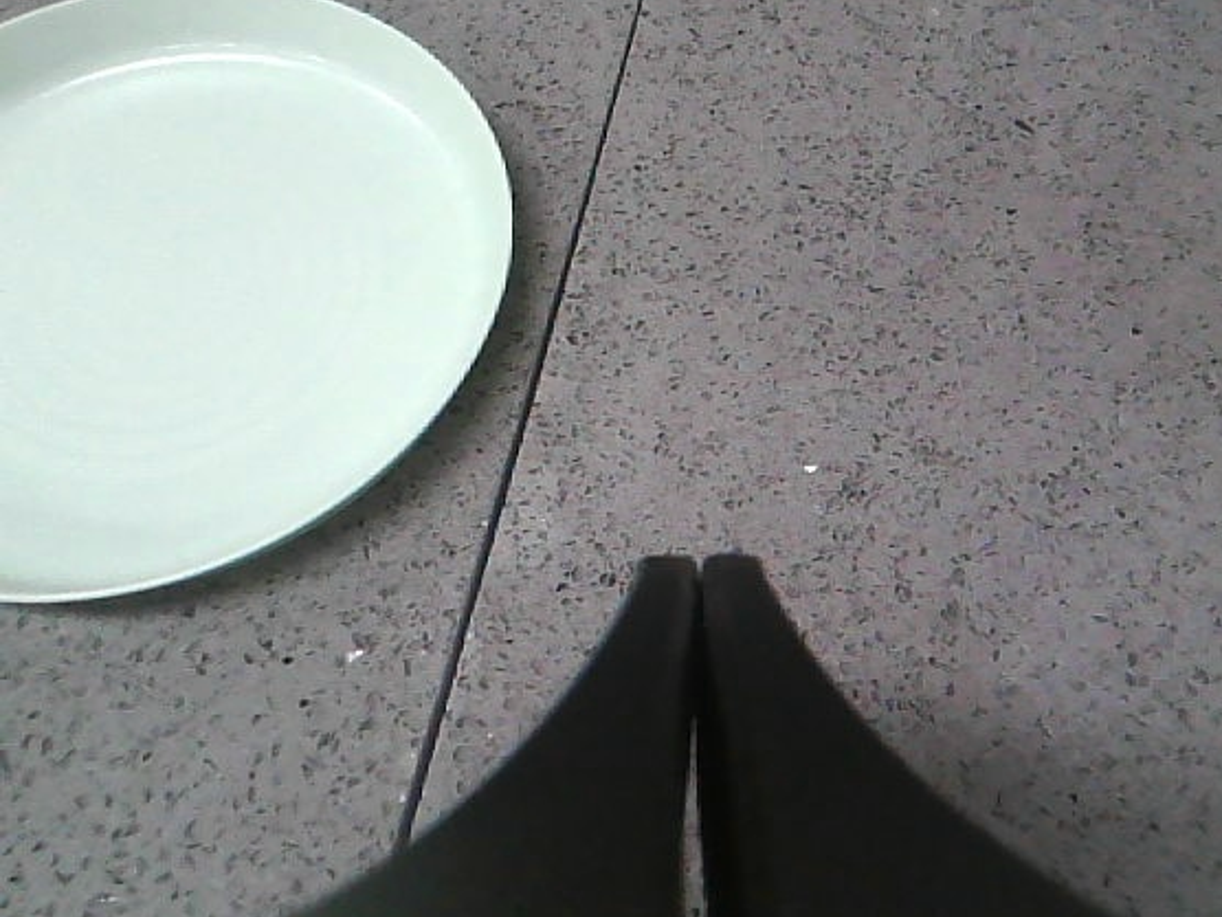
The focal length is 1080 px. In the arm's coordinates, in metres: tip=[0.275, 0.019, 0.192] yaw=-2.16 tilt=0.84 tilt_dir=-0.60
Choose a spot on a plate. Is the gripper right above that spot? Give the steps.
Plate: pixel (256, 205)
Where the gripper would land: (673, 769)
Error right in the image ~ -0.119 m
Error up in the image ~ 0.147 m
Image right, in the arm's axes = (cos(yaw), sin(yaw)) = (cos(-2.16), sin(-2.16)) = (-0.556, -0.831)
Image up, in the arm's axes = (-sin(yaw), cos(yaw)) = (0.831, -0.556)
Move = error right * image right + error up * image up = -0.119 * (-0.556, -0.831) + 0.147 * (0.831, -0.556) = (0.188, 0.017) m
Target = tip + move = (0.275, 0.019) + (0.188, 0.017) = (0.463, 0.036) m
Length of the move = sqrt(0.188**2 + 0.017**2) = 0.189 m
Lined up (within 0.02 m)? 0.189 >= 0.02, so no
